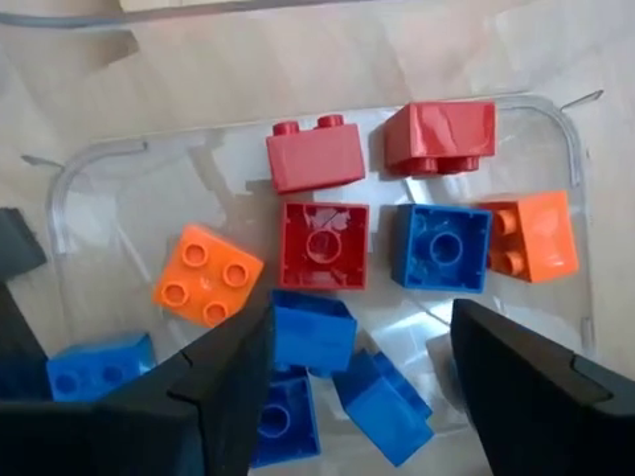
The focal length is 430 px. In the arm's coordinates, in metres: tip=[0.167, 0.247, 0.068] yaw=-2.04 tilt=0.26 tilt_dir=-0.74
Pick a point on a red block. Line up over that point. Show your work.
Red block: pixel (324, 226)
Going straight down, the gripper lands at: (341, 274)
Gap right in the image: about -0.007 m
Gap up in the image: about 0.018 m
Image right, in the arm's axes = (cos(yaw), sin(yaw)) = (cos(-2.04), sin(-2.04)) = (-0.452, -0.892)
Image up, in the arm's axes = (-sin(yaw), cos(yaw)) = (0.892, -0.452)
Move = gap right * image right + gap up * image up = -0.007 * (-0.452, -0.892) + 0.018 * (0.892, -0.452) = (0.019, -0.002) m
Goal = tip + move = (0.167, 0.247) + (0.019, -0.002) = (0.186, 0.245) m
Distance to move = sqrt(0.019^2 + (-0.002)^2) = 0.019 m
Lined up to begin with (within 0.02 m)? 0.019 < 0.02, so yes
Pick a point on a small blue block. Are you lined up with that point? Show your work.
Small blue block: pixel (442, 233)
Going straight down, the gripper lands at: (341, 274)
Gap right in the image: about 0.038 m
Gap up in the image: about 0.015 m
Image right, in the arm's axes = (cos(yaw), sin(yaw)) = (cos(-2.04), sin(-2.04)) = (-0.452, -0.892)
Image up, in the arm's axes = (-sin(yaw), cos(yaw)) = (0.892, -0.452)
Move = gap right * image right + gap up * image up = 0.038 * (-0.452, -0.892) + 0.015 * (0.892, -0.452) = (-0.004, -0.041) m
Goal = tip + move = (0.167, 0.247) + (-0.004, -0.041) = (0.163, 0.206) m
Distance to move = sqrt((-0.004)^2 + (-0.041)^2) = 0.041 m
Lined up (within 0.02 m)? 0.041 >= 0.02, so no
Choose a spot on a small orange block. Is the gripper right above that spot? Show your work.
Small orange block: pixel (209, 277)
Going straight down, the gripper lands at: (341, 274)
Gap right in the image: about -0.049 m
Gap up in the image: about 0.000 m
Image right, in the arm's axes = (cos(yaw), sin(yaw)) = (cos(-2.04), sin(-2.04)) = (-0.452, -0.892)
Image up, in the arm's axes = (-sin(yaw), cos(yaw)) = (0.892, -0.452)
Move = gap right * image right + gap up * image up = -0.049 * (-0.452, -0.892) + 0.000 * (0.892, -0.452) = (0.022, 0.044) m
Goal = tip + move = (0.167, 0.247) + (0.022, 0.044) = (0.189, 0.291) m
Distance to move = sqrt(0.022^2 + 0.044^2) = 0.049 m
Lined up (within 0.02 m)? 0.049 >= 0.02, so no
